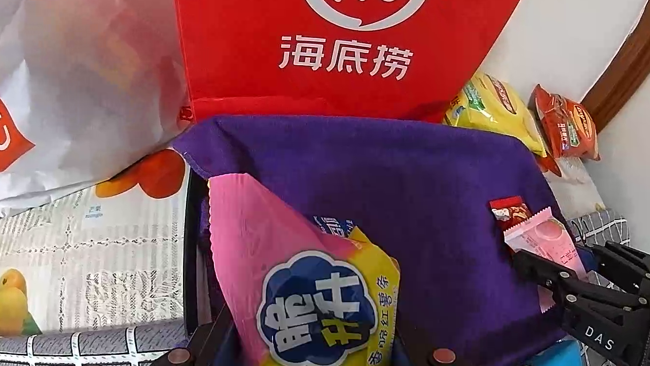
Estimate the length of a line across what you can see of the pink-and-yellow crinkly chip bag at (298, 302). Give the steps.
True span ≈ 5.4 cm
Endpoints: (234, 320), (399, 274)
Span in the image = √((399 - 234)² + (320 - 274)²) = 171 px
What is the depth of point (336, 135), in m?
0.233
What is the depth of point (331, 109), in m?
0.225
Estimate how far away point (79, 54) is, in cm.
11.6
